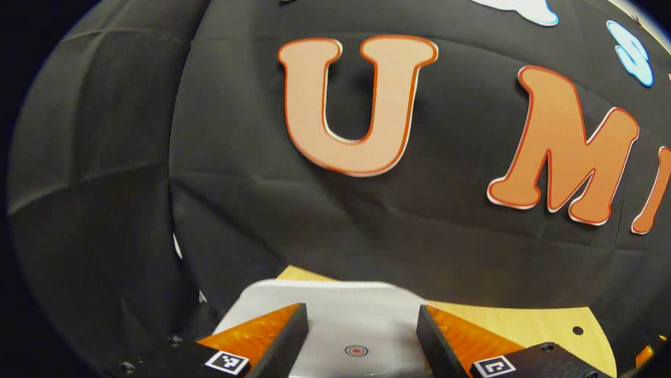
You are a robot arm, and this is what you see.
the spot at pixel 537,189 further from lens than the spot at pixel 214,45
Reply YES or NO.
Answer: NO
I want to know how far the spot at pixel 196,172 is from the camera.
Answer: 579 mm
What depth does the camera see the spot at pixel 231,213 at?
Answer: 630 mm
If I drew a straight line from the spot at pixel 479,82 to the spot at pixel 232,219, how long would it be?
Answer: 709 mm
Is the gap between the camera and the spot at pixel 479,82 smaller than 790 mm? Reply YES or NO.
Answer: YES
